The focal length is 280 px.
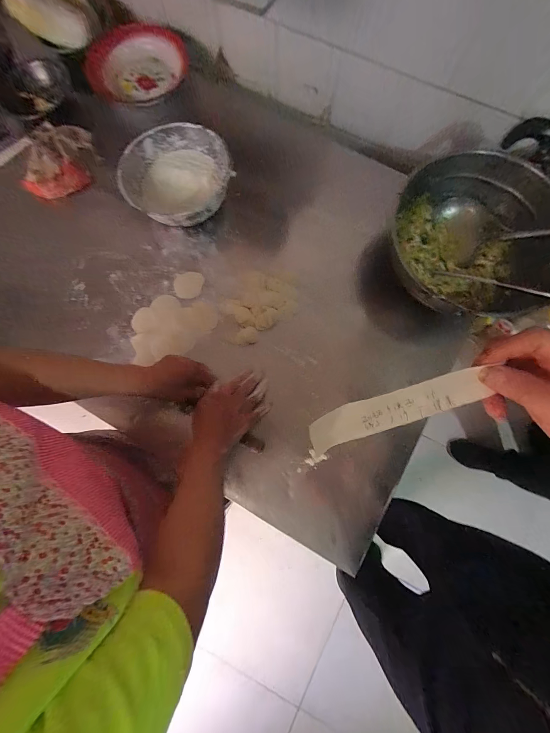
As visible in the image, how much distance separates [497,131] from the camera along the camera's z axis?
1.986 ft

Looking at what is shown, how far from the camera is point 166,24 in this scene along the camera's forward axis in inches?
26.76

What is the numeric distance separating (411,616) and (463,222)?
2.765ft

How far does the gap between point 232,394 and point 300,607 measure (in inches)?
57.94

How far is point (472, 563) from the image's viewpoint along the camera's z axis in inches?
24.52

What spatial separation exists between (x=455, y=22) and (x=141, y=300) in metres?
0.821

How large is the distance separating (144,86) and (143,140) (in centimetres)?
21.8

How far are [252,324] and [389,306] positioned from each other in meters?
0.337

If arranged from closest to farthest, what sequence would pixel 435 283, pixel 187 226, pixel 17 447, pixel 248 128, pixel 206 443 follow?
pixel 17 447 → pixel 206 443 → pixel 435 283 → pixel 187 226 → pixel 248 128

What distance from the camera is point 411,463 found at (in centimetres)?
129.1

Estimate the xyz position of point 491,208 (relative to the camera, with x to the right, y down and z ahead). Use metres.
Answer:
(0.459, -0.335, 0.598)

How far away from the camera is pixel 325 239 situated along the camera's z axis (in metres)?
0.797

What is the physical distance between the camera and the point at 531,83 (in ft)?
1.742

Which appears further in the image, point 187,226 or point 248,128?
point 248,128

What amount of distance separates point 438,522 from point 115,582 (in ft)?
2.661

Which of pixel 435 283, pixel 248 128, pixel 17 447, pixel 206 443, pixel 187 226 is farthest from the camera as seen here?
pixel 248 128

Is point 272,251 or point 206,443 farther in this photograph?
point 272,251

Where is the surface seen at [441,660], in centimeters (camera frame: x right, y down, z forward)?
(30.8, 54.6, 52.1)

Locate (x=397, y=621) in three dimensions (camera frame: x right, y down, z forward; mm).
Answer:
(262, 547, 602)

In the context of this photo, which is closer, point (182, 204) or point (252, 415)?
point (252, 415)

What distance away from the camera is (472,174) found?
0.573 meters

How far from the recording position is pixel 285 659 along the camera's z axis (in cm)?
124.5

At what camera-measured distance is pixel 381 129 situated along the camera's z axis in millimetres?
766
